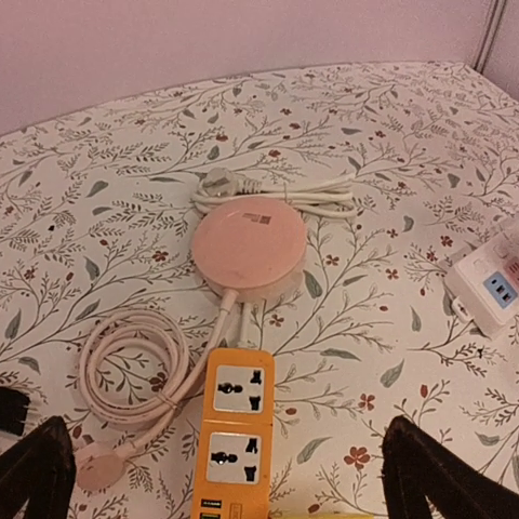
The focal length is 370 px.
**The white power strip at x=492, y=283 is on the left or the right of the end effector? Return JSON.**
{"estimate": "right"}

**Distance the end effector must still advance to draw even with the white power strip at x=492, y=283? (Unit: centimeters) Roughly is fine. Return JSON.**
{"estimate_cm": 19}

